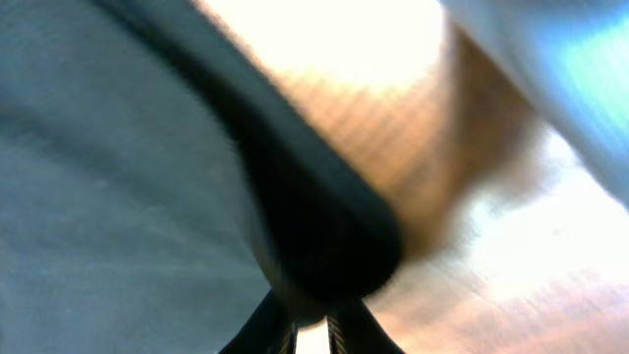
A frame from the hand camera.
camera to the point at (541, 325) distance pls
7.9 centimeters.
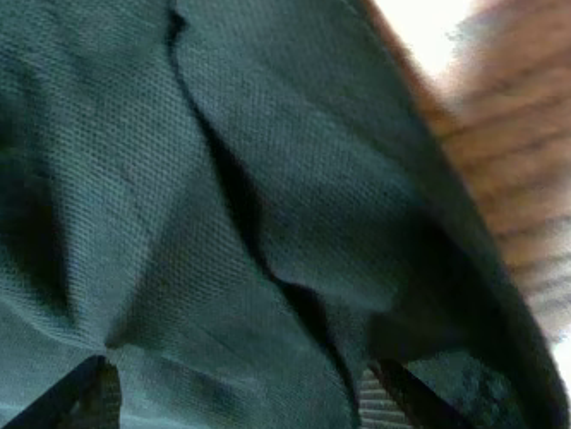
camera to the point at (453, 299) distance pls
9.3 centimeters.
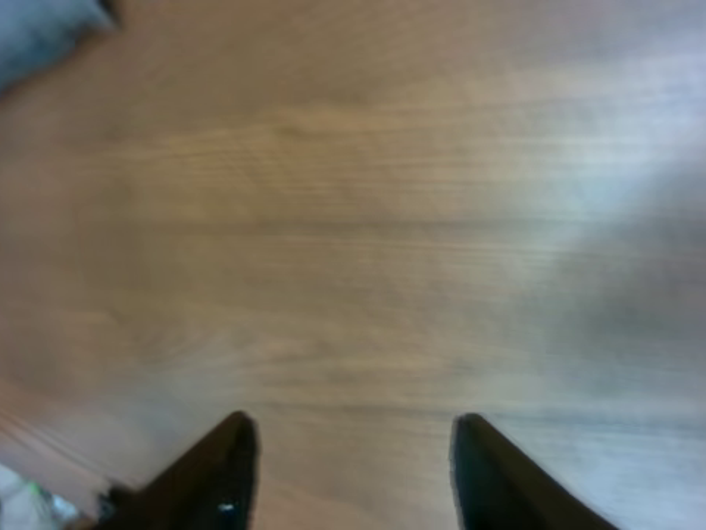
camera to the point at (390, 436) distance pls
32.1 centimeters.
